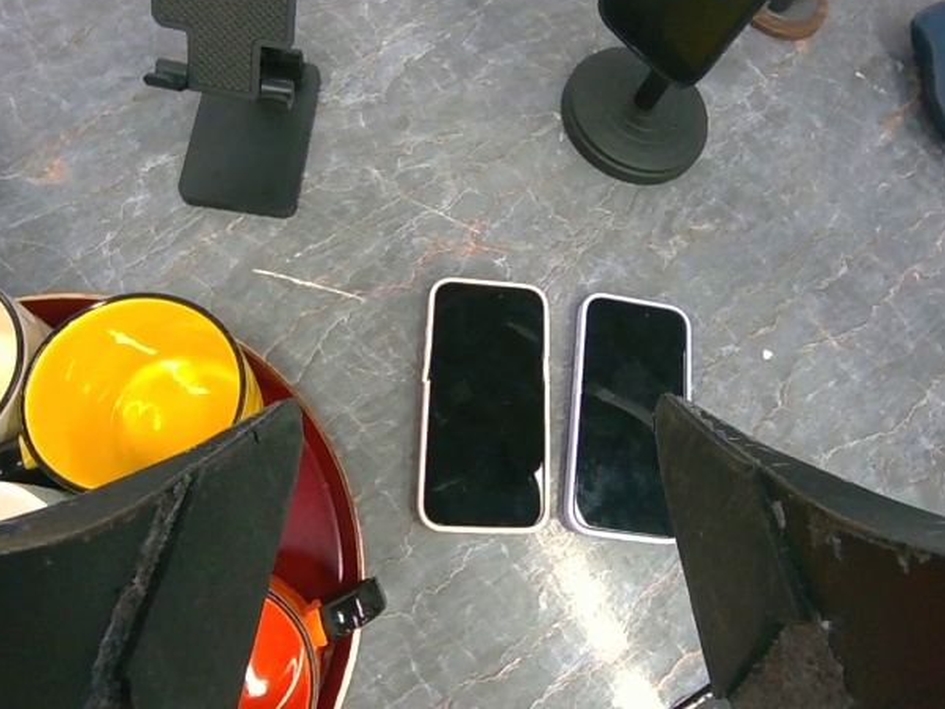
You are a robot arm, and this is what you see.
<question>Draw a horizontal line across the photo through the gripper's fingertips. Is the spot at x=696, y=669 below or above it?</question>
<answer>below</answer>
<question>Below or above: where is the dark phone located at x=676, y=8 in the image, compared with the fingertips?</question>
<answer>above</answer>
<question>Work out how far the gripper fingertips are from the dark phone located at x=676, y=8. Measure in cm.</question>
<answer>approx. 28.0 centimeters</answer>
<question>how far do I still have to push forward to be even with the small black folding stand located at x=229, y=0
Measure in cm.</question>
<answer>approx. 23.8 centimeters</answer>
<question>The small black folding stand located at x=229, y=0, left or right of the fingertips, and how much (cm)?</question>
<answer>12.4 centimeters to the left</answer>
